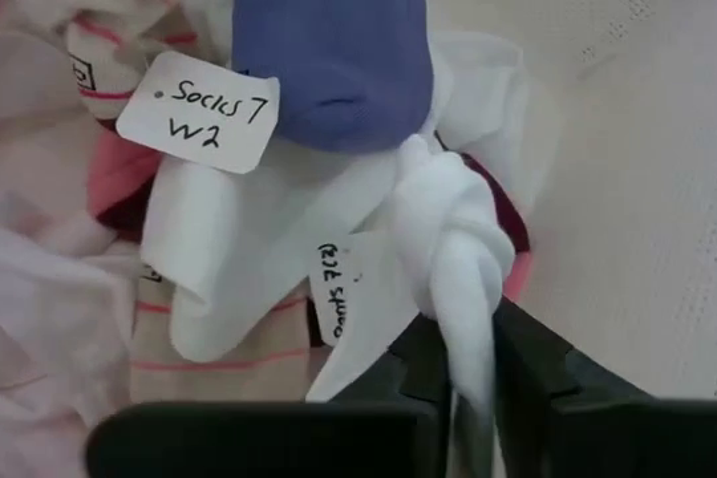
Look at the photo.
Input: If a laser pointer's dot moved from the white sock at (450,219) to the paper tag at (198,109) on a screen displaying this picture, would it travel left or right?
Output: left
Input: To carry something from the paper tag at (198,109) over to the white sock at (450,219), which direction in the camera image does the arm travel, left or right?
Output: right
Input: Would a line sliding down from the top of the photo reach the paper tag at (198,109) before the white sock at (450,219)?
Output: yes
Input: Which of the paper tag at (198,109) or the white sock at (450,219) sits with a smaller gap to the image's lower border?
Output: the white sock
